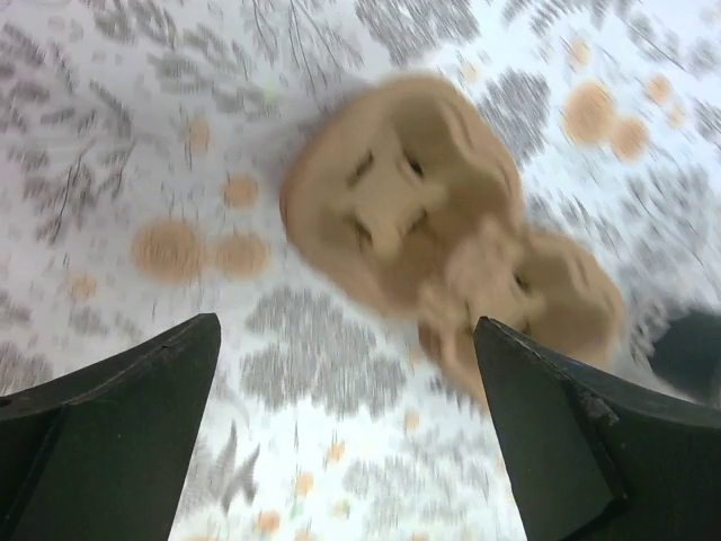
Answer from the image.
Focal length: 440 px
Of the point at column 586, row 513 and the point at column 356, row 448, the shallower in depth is the point at column 586, row 513.
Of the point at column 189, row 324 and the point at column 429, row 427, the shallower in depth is the point at column 189, row 324.
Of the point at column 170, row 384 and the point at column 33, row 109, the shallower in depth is the point at column 170, row 384.
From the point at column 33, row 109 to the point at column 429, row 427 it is 12.9 in.
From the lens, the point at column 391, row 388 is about 12.9 in away.
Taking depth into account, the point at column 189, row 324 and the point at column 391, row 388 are 8.8 in apart.
